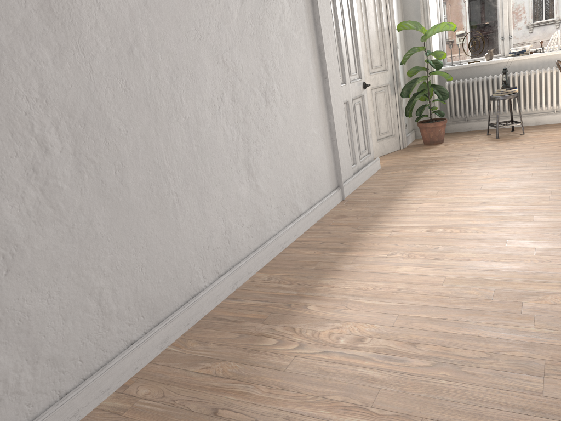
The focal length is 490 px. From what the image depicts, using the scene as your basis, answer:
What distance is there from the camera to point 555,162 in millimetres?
4777

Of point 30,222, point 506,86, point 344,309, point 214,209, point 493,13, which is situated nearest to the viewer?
point 30,222

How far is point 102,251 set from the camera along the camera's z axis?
2315mm

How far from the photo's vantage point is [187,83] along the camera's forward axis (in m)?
2.85

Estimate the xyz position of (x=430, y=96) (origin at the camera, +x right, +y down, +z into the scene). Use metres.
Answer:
(2.09, -1.64, 6.74)

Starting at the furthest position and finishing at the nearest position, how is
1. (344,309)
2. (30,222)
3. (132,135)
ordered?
(344,309) → (132,135) → (30,222)

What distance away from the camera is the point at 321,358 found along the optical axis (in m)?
2.30

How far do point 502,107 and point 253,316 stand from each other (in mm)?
5384

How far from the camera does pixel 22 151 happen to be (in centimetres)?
197

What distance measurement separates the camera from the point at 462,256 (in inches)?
122

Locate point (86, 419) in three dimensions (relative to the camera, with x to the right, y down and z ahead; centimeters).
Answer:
(-87, 91, 217)

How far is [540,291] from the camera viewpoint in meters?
2.54

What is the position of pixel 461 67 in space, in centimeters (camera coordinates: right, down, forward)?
(253, -206, 682)

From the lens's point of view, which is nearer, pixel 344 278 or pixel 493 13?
pixel 344 278

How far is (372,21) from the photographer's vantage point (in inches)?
239

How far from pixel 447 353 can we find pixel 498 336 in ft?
0.88

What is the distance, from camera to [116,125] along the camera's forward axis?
7.84ft

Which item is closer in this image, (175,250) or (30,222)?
(30,222)

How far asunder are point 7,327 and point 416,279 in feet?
6.99

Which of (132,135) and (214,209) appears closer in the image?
(132,135)

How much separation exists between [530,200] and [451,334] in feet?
6.80

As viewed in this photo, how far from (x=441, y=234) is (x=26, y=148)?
2707mm

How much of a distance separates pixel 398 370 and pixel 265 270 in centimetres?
148
